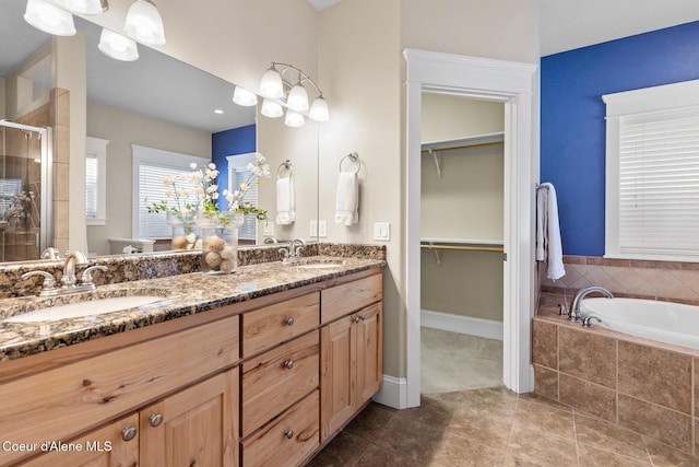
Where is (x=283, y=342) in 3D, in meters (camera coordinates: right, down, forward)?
(-0.26, 0.43, 1.33)

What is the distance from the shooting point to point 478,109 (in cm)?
334

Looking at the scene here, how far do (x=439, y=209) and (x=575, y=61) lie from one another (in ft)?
5.92

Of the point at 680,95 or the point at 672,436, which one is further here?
the point at 680,95

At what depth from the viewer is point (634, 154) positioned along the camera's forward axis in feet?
9.62

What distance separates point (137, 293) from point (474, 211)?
3.00 metres

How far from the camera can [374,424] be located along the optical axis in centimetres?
194

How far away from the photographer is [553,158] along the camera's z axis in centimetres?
325

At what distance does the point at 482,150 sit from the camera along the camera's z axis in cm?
331

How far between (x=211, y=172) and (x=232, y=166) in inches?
5.9

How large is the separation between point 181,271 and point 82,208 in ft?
1.50

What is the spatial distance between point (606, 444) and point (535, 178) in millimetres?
1694

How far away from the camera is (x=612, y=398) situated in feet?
6.43

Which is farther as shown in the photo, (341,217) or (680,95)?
(680,95)

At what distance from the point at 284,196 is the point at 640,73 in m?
3.18

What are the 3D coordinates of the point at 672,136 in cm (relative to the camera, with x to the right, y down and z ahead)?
(267, -80, 281)

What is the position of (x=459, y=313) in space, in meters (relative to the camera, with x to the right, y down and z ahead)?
(1.14, 0.83, 3.53)

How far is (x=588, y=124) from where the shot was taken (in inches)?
122

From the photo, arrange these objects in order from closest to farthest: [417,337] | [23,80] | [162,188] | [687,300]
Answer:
1. [23,80]
2. [162,188]
3. [417,337]
4. [687,300]

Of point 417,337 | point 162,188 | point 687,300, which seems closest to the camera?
point 162,188

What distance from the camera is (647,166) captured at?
2.89 meters

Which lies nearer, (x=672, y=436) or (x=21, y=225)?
(x=21, y=225)

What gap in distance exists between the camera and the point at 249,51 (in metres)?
2.00
